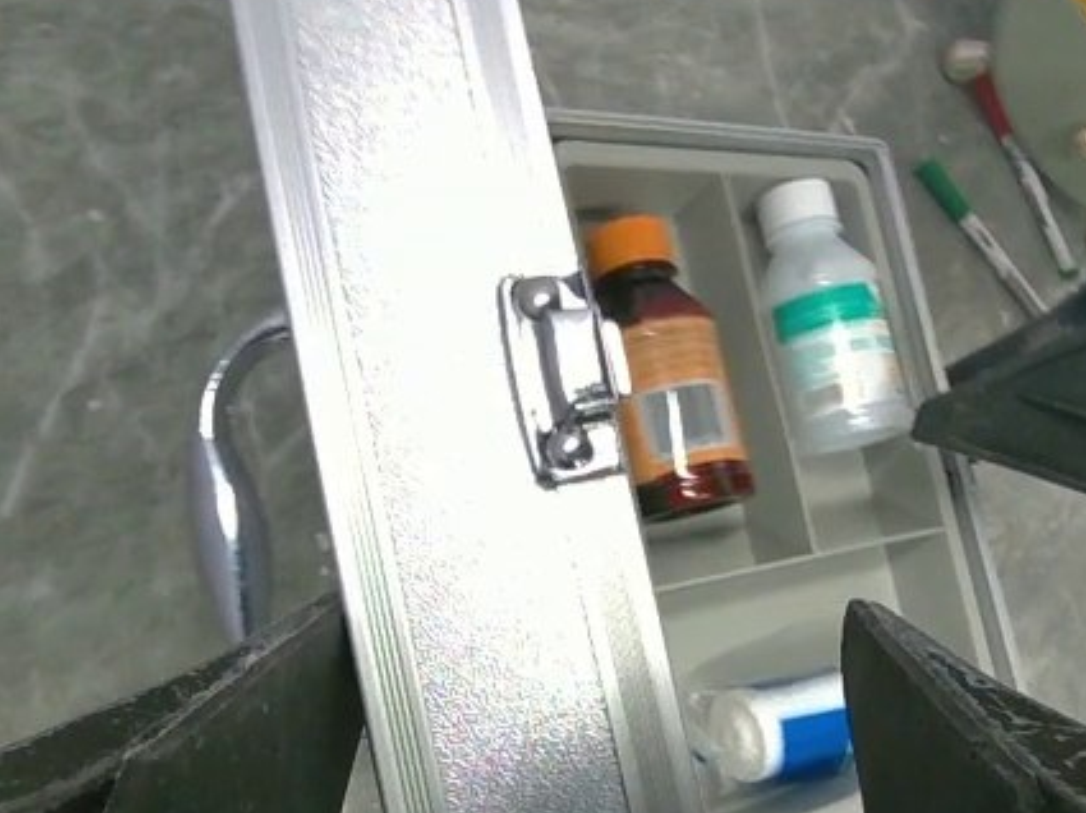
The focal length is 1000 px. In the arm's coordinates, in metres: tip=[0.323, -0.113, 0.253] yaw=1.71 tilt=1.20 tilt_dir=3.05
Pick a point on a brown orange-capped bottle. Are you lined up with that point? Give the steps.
Brown orange-capped bottle: at (680, 423)
Going straight down, the gripper lands at: (654, 626)
Gap right in the picture ~ 0.082 m
Gap up in the picture ~ 0.085 m
Picture right, in the arm's axes = (cos(yaw), sin(yaw)) = (cos(1.71), sin(1.71)) = (-0.139, 0.990)
Picture up, in the arm's axes = (-sin(yaw), cos(yaw)) = (-0.990, -0.139)
Move = gap right * picture right + gap up * picture up = 0.082 * (-0.139, 0.990) + 0.085 * (-0.990, -0.139) = (-0.096, 0.069) m
Goal = tip + move = (0.323, -0.113) + (-0.096, 0.069) = (0.227, -0.044) m
Length of the move = sqrt((-0.096)**2 + 0.069**2) = 0.118 m
Lined up (within 0.02 m)? 0.118 >= 0.02, so no
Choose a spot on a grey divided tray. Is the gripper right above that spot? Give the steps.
Grey divided tray: at (760, 576)
Going straight down, the gripper lands at: (654, 626)
Gap right in the picture ~ 0.143 m
Gap up in the picture ~ 0.050 m
Picture right, in the arm's axes = (cos(yaw), sin(yaw)) = (cos(1.71), sin(1.71)) = (-0.139, 0.990)
Picture up, in the arm's axes = (-sin(yaw), cos(yaw)) = (-0.990, -0.139)
Move = gap right * picture right + gap up * picture up = 0.143 * (-0.139, 0.990) + 0.050 * (-0.990, -0.139) = (-0.069, 0.135) m
Goal = tip + move = (0.323, -0.113) + (-0.069, 0.135) = (0.254, 0.022) m
Length of the move = sqrt((-0.069)**2 + 0.135**2) = 0.152 m
Lined up (within 0.02 m)? 0.152 >= 0.02, so no
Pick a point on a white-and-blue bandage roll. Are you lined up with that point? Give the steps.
White-and-blue bandage roll: at (770, 729)
Going straight down, the gripper lands at: (654, 626)
Gap right in the picture ~ 0.124 m
Gap up in the picture ~ -0.007 m
Picture right, in the arm's axes = (cos(yaw), sin(yaw)) = (cos(1.71), sin(1.71)) = (-0.139, 0.990)
Picture up, in the arm's axes = (-sin(yaw), cos(yaw)) = (-0.990, -0.139)
Move = gap right * picture right + gap up * picture up = 0.124 * (-0.139, 0.990) + (-0.007) * (-0.990, -0.139) = (-0.010, 0.124) m
Goal = tip + move = (0.323, -0.113) + (-0.010, 0.124) = (0.313, 0.011) m
Length of the move = sqrt((-0.010)**2 + 0.124**2) = 0.124 m
Lined up (within 0.02 m)? 0.124 >= 0.02, so no
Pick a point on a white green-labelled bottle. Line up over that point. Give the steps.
White green-labelled bottle: at (821, 295)
Going straight down, the gripper lands at: (654, 626)
Gap right in the picture ~ 0.141 m
Gap up in the picture ~ 0.145 m
Picture right, in the arm's axes = (cos(yaw), sin(yaw)) = (cos(1.71), sin(1.71)) = (-0.139, 0.990)
Picture up, in the arm's axes = (-sin(yaw), cos(yaw)) = (-0.990, -0.139)
Move = gap right * picture right + gap up * picture up = 0.141 * (-0.139, 0.990) + 0.145 * (-0.990, -0.139) = (-0.163, 0.119) m
Goal = tip + move = (0.323, -0.113) + (-0.163, 0.119) = (0.160, 0.006) m
Length of the move = sqrt((-0.163)**2 + 0.119**2) = 0.202 m
Lined up before moving (within 0.02 m)? 0.202 >= 0.02, so no
